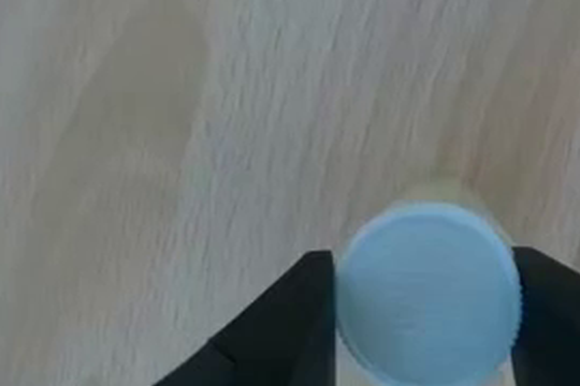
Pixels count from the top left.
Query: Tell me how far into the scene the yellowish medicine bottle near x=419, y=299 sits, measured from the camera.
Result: Around 9.8 cm.
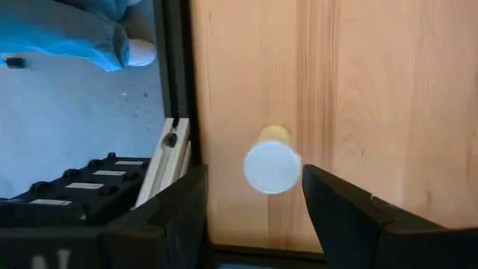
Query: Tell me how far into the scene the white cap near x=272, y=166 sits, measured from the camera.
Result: Around 11.2 cm.
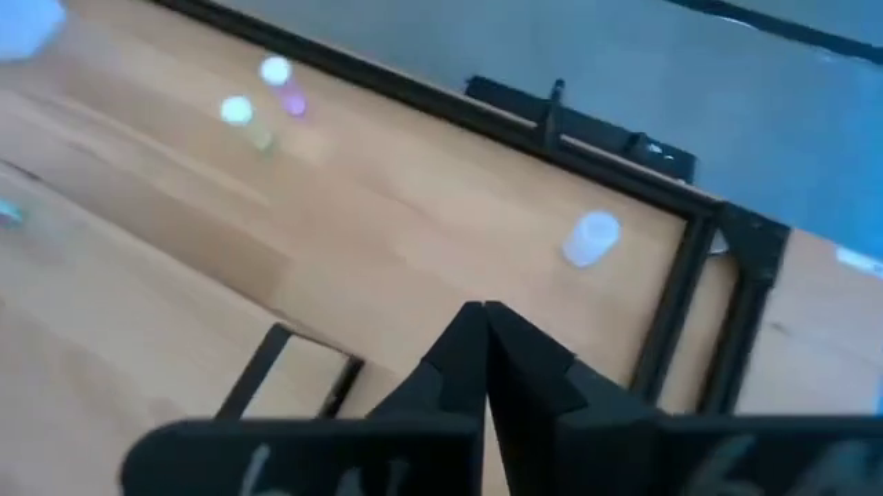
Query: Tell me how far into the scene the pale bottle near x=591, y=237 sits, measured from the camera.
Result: Around 35.8 cm.
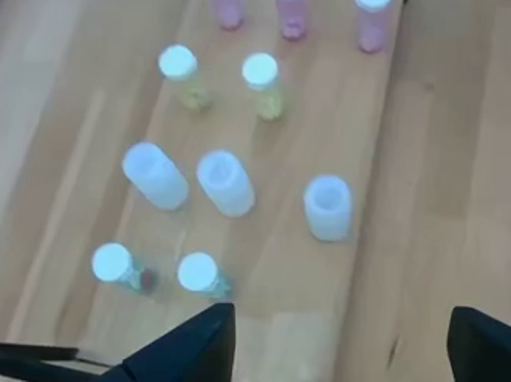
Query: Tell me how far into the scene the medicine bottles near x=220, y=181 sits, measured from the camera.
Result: Around 35.5 cm.
